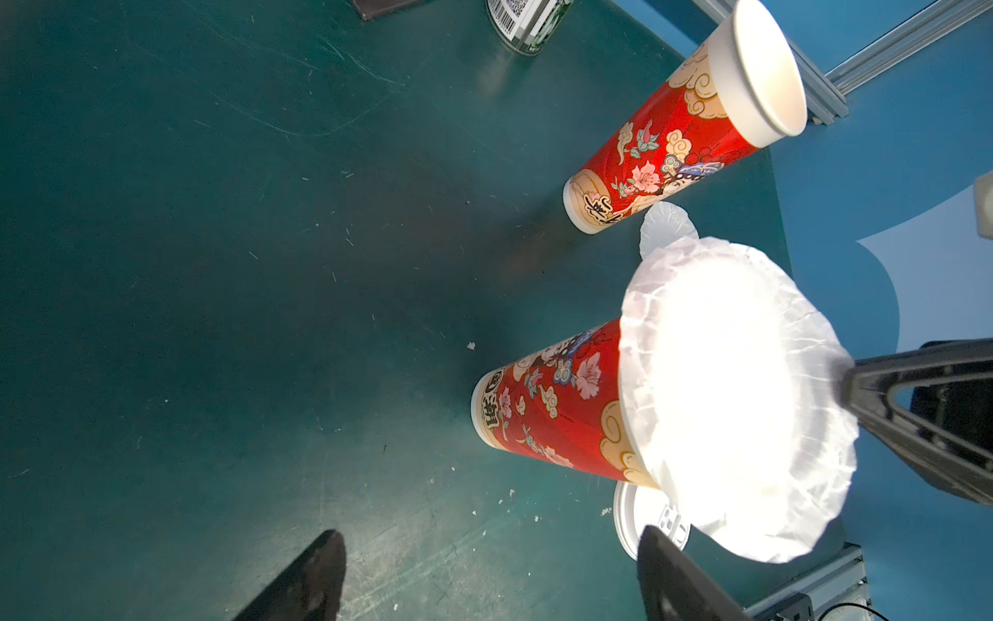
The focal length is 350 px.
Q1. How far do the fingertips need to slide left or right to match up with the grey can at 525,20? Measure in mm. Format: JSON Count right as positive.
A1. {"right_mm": 34}

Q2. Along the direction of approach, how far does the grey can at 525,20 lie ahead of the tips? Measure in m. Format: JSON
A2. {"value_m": 0.358}

